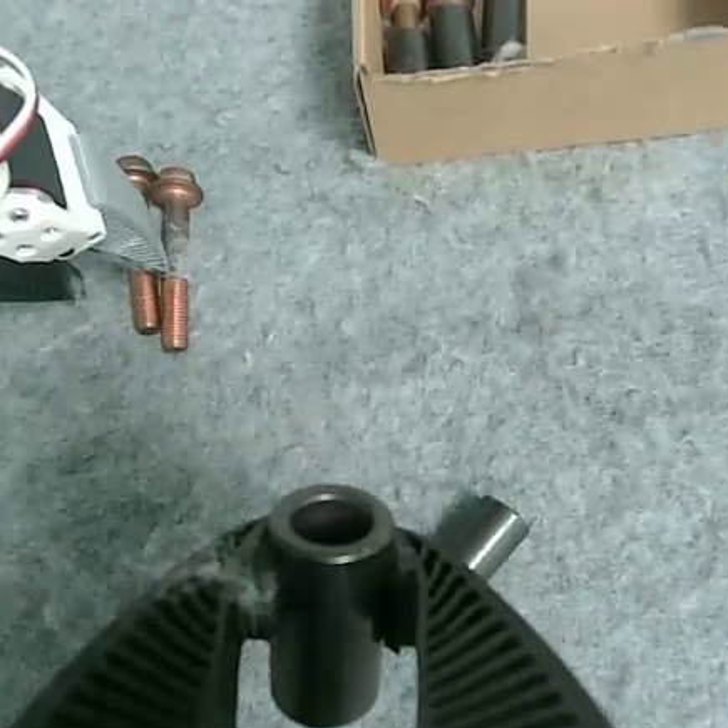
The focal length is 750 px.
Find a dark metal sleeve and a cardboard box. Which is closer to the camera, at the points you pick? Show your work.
Dark metal sleeve: pixel (332, 531), depth: about 12.3 cm
Cardboard box: pixel (613, 71), depth: about 26.4 cm
Compare the depths: 12.3 < 26.4
Answer: dark metal sleeve
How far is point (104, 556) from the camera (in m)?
0.249
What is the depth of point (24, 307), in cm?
29.2
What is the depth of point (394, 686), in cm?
22.4
